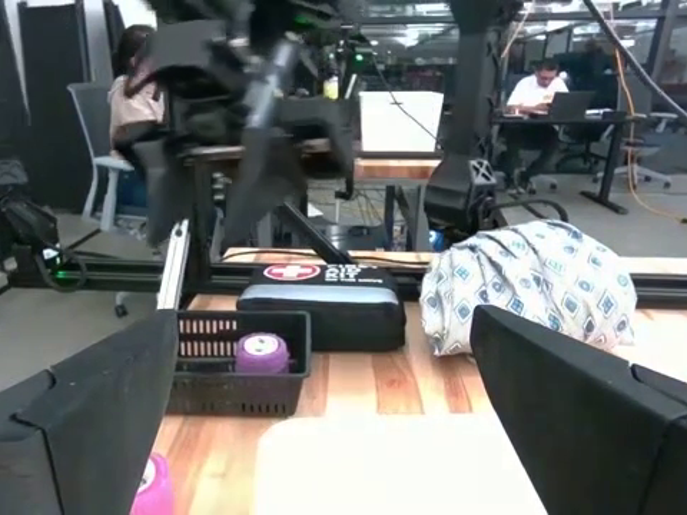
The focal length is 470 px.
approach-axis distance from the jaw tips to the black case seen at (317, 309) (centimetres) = 33.5
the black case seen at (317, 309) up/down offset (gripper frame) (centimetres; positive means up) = -16.6
